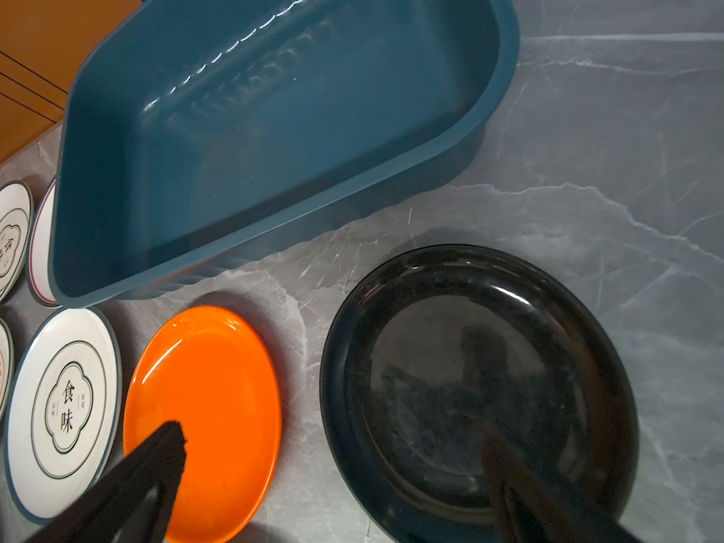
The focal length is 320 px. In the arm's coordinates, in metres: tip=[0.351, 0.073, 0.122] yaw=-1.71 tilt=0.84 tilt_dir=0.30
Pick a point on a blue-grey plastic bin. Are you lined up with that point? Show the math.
Blue-grey plastic bin: pixel (268, 110)
Spot straight below the gripper: (405, 393)
Gap right in the image ≈ -0.106 m
Gap up in the image ≈ 0.218 m
Image right, in the arm's axes = (cos(yaw), sin(yaw)) = (cos(-1.71), sin(-1.71)) = (-0.139, -0.990)
Image up, in the arm's axes = (-sin(yaw), cos(yaw)) = (0.990, -0.139)
Move = gap right * image right + gap up * image up = -0.106 * (-0.139, -0.990) + 0.218 * (0.990, -0.139) = (0.231, 0.075) m
Goal = tip + move = (0.351, 0.073) + (0.231, 0.075) = (0.582, 0.148) m
Length of the move = sqrt(0.231^2 + 0.075^2) = 0.243 m
Lined up (within 0.02 m)? 0.243 >= 0.02, so no
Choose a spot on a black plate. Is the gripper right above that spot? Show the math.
Black plate: pixel (461, 341)
Spot straight below the gripper: (405, 393)
Gap right in the image ≈ 0.034 m
Gap up in the image ≈ 0.028 m
Image right, in the arm's axes = (cos(yaw), sin(yaw)) = (cos(-1.71), sin(-1.71)) = (-0.139, -0.990)
Image up, in the arm's axes = (-sin(yaw), cos(yaw)) = (0.990, -0.139)
Move = gap right * image right + gap up * image up = 0.034 * (-0.139, -0.990) + 0.028 * (0.990, -0.139) = (0.023, -0.038) m
Goal = tip + move = (0.351, 0.073) + (0.023, -0.038) = (0.374, 0.035) m
Length of the move = sqrt(0.023^2 + (-0.038)^2) = 0.044 m
Lined up (within 0.02 m)? 0.044 >= 0.02, so no
